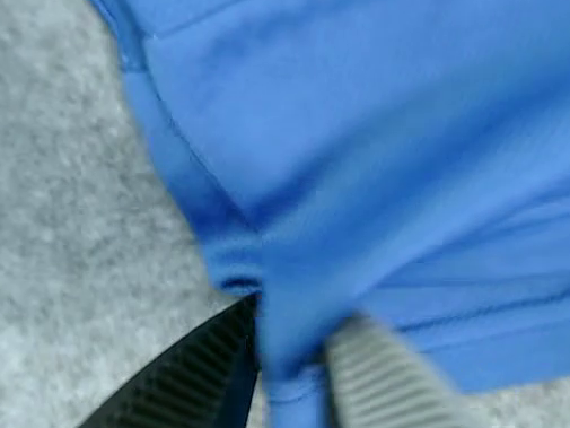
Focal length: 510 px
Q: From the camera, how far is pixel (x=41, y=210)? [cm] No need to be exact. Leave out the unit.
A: 12
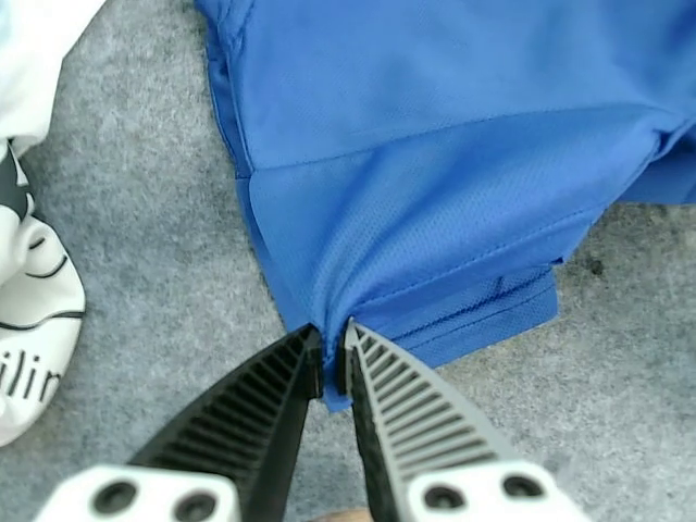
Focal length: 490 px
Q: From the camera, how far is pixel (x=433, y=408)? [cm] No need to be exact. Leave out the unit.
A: 9
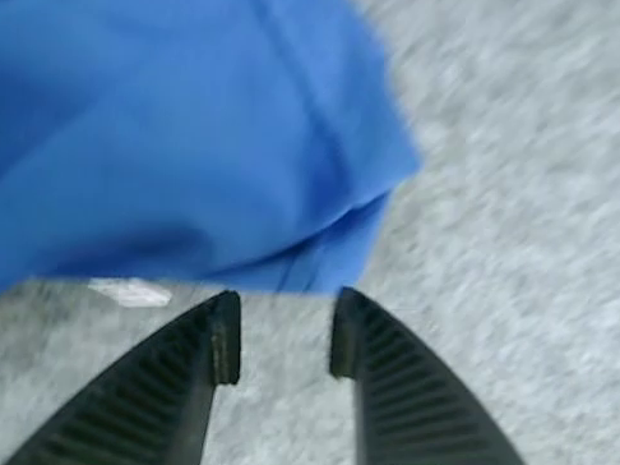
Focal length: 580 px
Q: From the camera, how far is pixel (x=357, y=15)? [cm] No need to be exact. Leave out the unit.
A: 13
